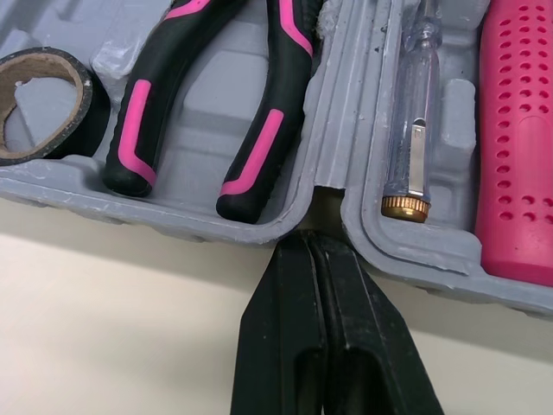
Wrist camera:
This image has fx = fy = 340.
Given 20 cm, is the surface at (468,66) nearer the camera than that?
(1) Yes
(2) No
-> (1)
Is it the surface at (343,317) or the pliers at pixel (138,130) that's closer to the camera?
(1) the pliers at pixel (138,130)
(2) the surface at (343,317)
-> (2)
How far apart, point to point, are the pliers at pixel (138,130) and the surface at (425,128)?
(1) 3 cm
(2) 8 cm
(3) 13 cm
(4) 5 cm
-> (2)
